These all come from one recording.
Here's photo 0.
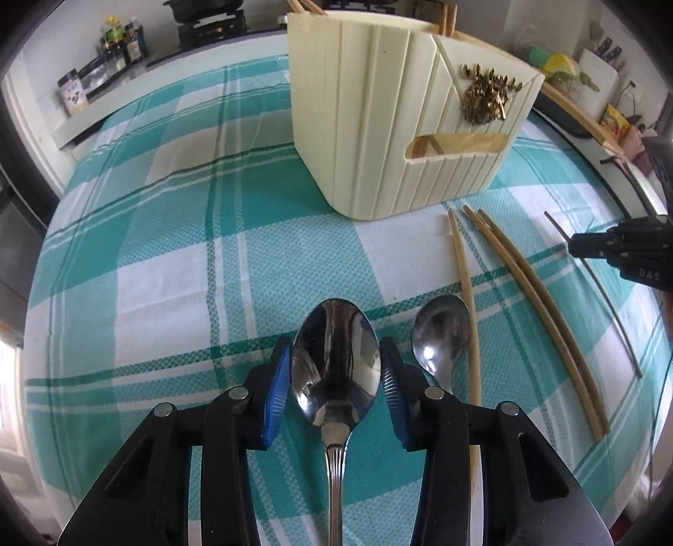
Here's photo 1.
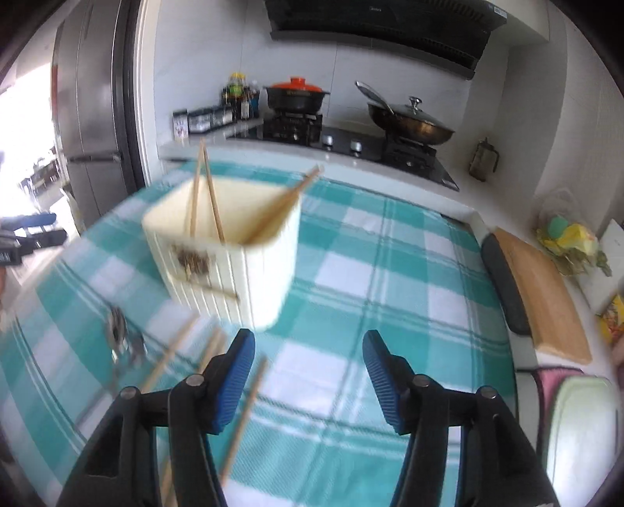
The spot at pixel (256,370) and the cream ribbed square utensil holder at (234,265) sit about 4.4 inches from each other.
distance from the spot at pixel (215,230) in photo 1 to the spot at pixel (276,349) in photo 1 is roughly 6.6 inches
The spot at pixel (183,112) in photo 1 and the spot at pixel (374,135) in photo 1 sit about 30.4 inches from each other.
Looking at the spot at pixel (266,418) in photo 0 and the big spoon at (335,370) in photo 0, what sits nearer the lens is the spot at pixel (266,418) in photo 0.
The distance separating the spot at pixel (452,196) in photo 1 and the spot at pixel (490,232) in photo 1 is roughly 6.0 inches.
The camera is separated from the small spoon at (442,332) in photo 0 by 4.2 inches.
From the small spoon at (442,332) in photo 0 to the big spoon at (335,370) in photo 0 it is 2.0 inches.
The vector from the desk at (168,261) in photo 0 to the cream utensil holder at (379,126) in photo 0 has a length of 5.7 inches.
